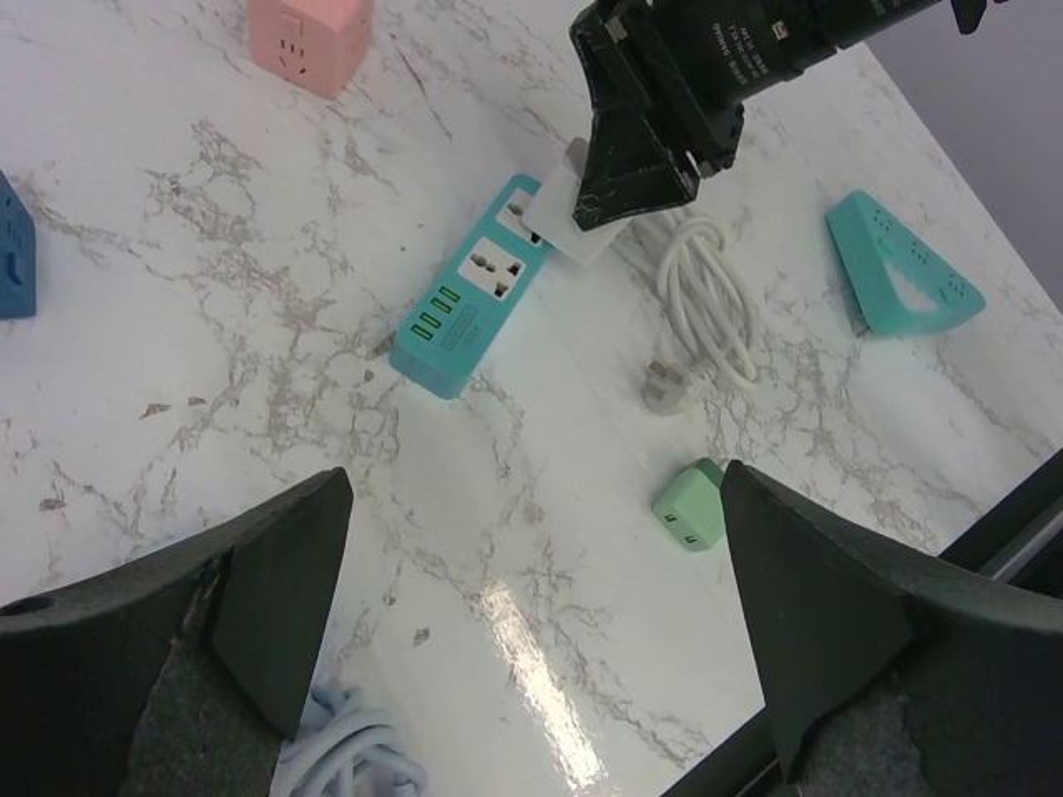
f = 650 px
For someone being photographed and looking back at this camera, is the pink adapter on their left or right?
Right.

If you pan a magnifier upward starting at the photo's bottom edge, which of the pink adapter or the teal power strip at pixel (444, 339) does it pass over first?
The teal power strip.

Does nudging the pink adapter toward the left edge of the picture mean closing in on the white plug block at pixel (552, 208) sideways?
No.

